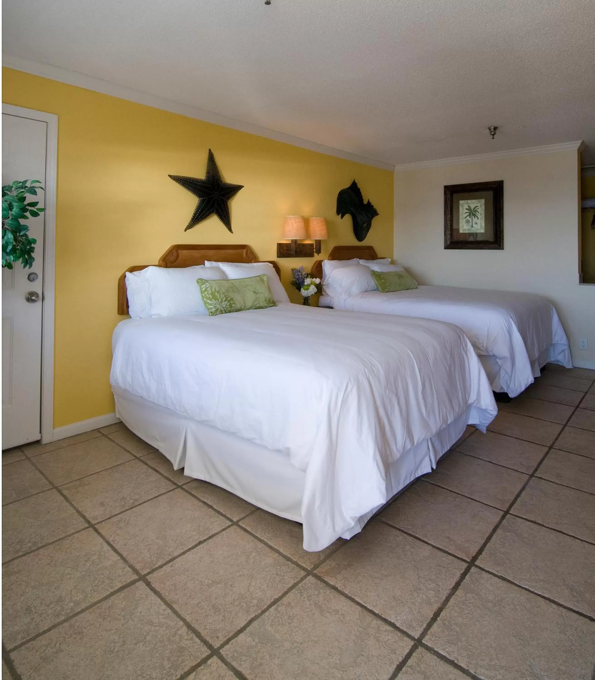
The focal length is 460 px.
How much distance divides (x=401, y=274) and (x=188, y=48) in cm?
320

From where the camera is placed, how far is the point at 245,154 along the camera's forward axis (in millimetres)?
4090

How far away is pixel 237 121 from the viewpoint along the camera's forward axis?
3951 millimetres

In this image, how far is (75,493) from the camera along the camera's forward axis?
2.41 meters

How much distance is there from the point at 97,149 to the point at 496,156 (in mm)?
4223

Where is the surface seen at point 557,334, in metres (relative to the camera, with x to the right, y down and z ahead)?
(2.56, -0.05, 4.55)

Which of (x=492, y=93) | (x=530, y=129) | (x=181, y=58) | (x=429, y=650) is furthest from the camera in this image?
(x=530, y=129)

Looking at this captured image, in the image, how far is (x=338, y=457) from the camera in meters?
1.82

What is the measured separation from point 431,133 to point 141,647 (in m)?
4.53

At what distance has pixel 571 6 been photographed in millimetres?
2258

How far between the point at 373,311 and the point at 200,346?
7.63ft

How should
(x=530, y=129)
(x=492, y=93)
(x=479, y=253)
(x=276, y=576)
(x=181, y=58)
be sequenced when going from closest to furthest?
(x=276, y=576)
(x=181, y=58)
(x=492, y=93)
(x=530, y=129)
(x=479, y=253)

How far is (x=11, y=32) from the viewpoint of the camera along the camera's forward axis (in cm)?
247

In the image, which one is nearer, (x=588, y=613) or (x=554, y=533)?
(x=588, y=613)

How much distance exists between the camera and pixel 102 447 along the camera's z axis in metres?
2.97

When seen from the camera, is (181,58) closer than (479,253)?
Yes

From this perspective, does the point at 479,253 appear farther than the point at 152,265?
Yes

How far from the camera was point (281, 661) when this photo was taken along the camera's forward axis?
1.45m

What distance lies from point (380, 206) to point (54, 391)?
4370 mm

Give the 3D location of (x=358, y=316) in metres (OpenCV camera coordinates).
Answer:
(0.41, -0.15, 3.10)

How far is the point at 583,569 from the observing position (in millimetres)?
1844

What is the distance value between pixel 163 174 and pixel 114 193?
438mm

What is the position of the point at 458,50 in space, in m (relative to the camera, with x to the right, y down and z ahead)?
(0.94, -1.68, 2.70)
